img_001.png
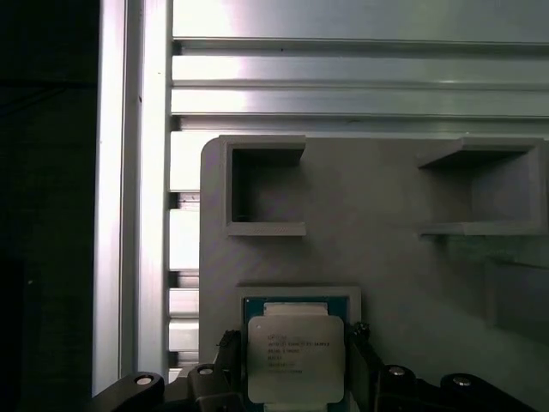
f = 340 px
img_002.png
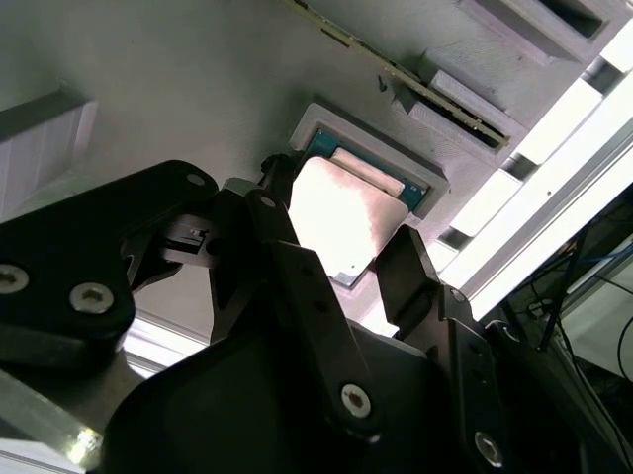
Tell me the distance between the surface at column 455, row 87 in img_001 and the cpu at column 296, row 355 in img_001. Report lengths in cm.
Looks like 16 cm.

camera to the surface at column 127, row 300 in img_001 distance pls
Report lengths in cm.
Depth: 17 cm.

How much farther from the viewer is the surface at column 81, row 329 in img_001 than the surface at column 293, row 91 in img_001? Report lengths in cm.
I'd say 81 cm.

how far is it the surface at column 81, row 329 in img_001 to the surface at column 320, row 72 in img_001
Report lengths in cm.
Somewhere around 108 cm.

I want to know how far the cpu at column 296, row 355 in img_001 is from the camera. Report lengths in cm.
About 15 cm.

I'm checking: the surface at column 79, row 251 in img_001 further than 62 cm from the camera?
yep

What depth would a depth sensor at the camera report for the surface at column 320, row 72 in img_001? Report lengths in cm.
Around 18 cm.

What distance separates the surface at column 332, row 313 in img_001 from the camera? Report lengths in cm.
Around 15 cm.

